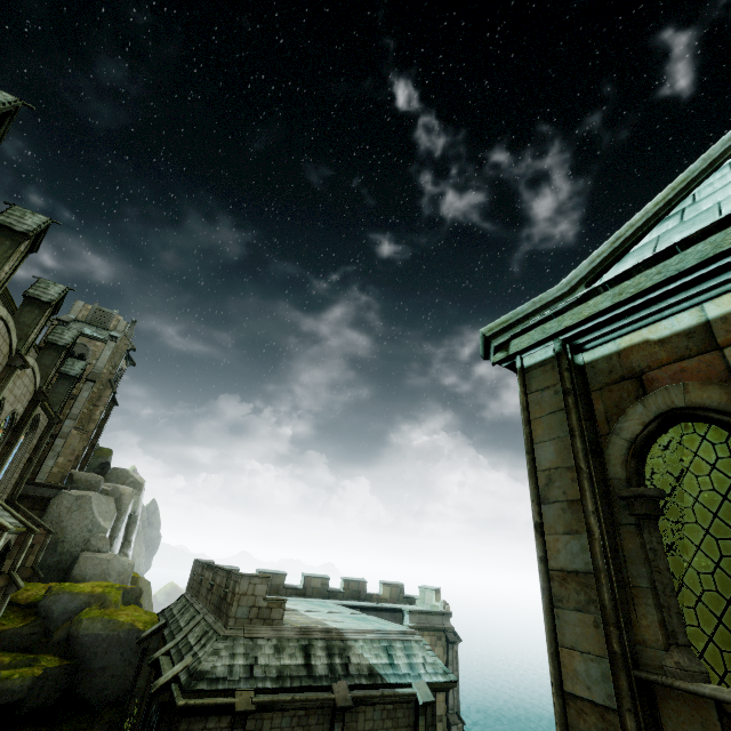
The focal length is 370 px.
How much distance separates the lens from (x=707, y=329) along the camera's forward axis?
3012mm

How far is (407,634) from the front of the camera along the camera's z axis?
17.7 metres

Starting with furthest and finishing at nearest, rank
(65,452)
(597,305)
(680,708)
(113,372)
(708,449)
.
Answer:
1. (113,372)
2. (65,452)
3. (708,449)
4. (597,305)
5. (680,708)

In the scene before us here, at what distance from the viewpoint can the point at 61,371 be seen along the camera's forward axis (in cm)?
2978

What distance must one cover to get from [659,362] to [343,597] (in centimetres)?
3350

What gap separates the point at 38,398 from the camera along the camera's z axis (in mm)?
23859

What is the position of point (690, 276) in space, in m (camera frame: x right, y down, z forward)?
(2.75, -0.75, 3.09)

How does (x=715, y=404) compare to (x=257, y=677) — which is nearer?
(x=715, y=404)

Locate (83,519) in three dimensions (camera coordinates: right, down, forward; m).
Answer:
(-22.18, 12.10, 28.80)

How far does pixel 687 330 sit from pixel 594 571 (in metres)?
2.18

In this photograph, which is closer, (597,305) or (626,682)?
(626,682)

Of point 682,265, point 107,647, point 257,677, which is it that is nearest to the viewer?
point 682,265

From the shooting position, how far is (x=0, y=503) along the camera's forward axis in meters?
21.1

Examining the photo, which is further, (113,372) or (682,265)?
(113,372)

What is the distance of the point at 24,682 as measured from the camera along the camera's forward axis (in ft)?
57.3

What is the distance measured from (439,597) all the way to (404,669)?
16896 mm

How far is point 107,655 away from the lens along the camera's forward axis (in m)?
20.8

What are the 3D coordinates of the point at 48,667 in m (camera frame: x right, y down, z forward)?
(-16.44, 15.67, 18.95)

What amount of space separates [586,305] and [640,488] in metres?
1.81

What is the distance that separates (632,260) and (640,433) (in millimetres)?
2256

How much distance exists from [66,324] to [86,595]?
23861mm

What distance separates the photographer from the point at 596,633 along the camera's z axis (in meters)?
2.88

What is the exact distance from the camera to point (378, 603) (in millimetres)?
30328
